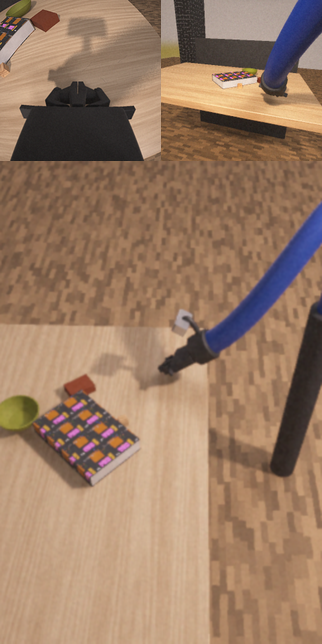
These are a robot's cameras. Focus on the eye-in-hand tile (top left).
Which way is the cube at [3, 70] from the fingertips, left or right, and how far, in inches?
left: 5.6
Which is nearer the gripper: the bowl, or the block at [44, 20]?
block
Would the cube at [3, 70] remain out ahead of the end effector after it moves 1 inch forward? Return a boolean.
true
